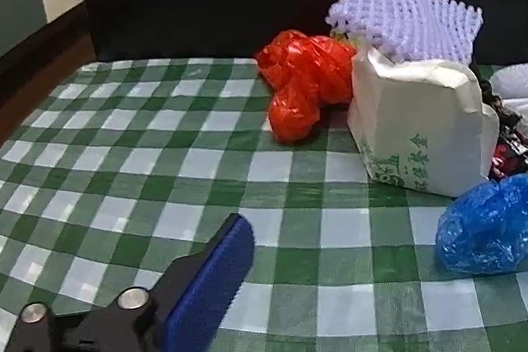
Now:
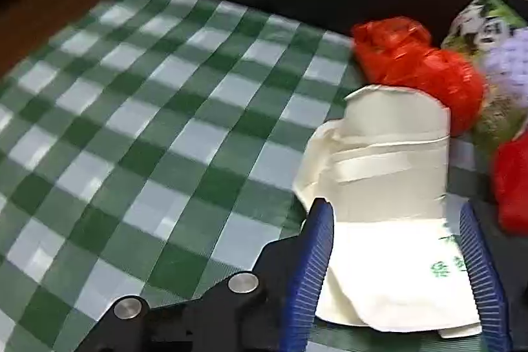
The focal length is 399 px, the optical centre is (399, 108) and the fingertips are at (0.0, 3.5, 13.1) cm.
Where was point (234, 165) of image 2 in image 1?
[166, 170]
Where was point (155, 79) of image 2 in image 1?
[105, 128]
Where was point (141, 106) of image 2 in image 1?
[97, 149]
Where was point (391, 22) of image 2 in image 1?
[282, 33]
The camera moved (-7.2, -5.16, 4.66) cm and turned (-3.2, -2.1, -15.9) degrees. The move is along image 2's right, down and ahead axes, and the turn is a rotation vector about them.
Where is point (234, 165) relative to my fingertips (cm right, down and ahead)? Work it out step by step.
Match in image 1: (166, 170)
Lens distortion: significant, but it mostly cancels in the depth
With the camera's turn undone = (166, 170) rotated by (3.2, 2.1, 15.9) degrees = (181, 84)
Shift in y = 84 - 165 = -81 px
Pixels from centre = 84 - 108 = -24 px
Depth = (focal length * move down - pixels from centre * move ahead) / shift = (399 * (-5.16) - (-24) * 4.66) / (-81) = (-2058.84 - (-111.84)) / (-81) = -1947 / (-81) = 24.0 cm
Right of the camera ≈ -10.7 cm
Down from the camera ≈ 3.7 cm
From the fingertips = (right, down, depth) - fingertips = (-10.7, 3.7, 24.0) - (0.0, 3.5, 13.1) = (-10.7, 0.2, 10.9) cm
Between the fingers? no
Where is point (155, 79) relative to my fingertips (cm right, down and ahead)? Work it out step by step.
Match in image 1: (105, 128)
Lens distortion: too large to triangulate
Depth ≈ 26.7 cm
Right of the camera ≈ -19.0 cm
Down from the camera ≈ -2.3 cm
From the fingertips = (right, down, depth) - fingertips = (-19.0, -2.3, 26.7) - (0.0, 3.5, 13.1) = (-19.0, -5.8, 13.6) cm
Between the fingers? no
